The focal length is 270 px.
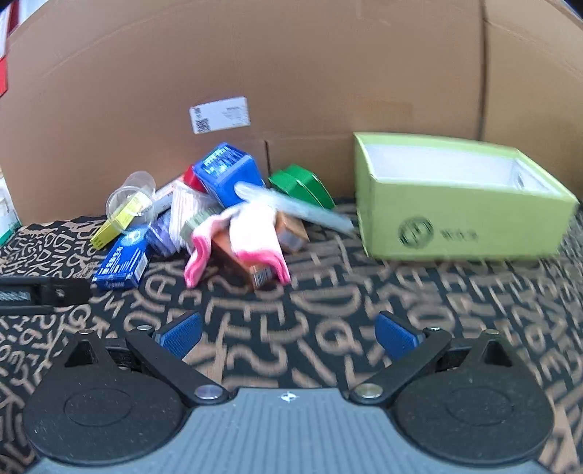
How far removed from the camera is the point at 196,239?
23.4 cm

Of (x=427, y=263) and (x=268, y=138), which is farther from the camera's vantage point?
(x=268, y=138)

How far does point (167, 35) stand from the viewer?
0.832ft

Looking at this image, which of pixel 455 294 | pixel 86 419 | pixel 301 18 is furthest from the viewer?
pixel 301 18

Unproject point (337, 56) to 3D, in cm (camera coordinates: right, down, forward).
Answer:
(6.4, -24.3, 27.9)

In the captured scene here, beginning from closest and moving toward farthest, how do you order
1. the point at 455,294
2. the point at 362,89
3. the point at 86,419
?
the point at 86,419 → the point at 455,294 → the point at 362,89

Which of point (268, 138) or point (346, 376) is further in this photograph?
point (268, 138)

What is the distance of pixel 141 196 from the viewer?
32.0 cm

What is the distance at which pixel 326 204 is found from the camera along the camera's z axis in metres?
0.33

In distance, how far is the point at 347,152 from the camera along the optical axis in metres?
0.36

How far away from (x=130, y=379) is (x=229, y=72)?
35.4 centimetres

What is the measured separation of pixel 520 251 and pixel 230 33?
0.45 metres

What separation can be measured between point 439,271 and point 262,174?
0.27 metres

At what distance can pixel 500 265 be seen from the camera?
0.756 feet

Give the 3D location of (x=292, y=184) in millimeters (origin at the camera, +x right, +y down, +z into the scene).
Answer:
(6, -72, 304)

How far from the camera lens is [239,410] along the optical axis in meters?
0.05

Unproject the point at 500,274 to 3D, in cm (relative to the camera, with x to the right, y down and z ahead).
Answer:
(22.5, 2.9, 22.0)

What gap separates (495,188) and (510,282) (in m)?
0.10

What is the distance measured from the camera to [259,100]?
1.038 feet

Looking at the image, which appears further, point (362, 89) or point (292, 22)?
point (362, 89)

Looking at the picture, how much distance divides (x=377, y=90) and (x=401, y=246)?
0.704 feet

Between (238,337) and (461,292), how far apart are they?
7.83 inches

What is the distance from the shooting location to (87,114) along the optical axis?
0.31m
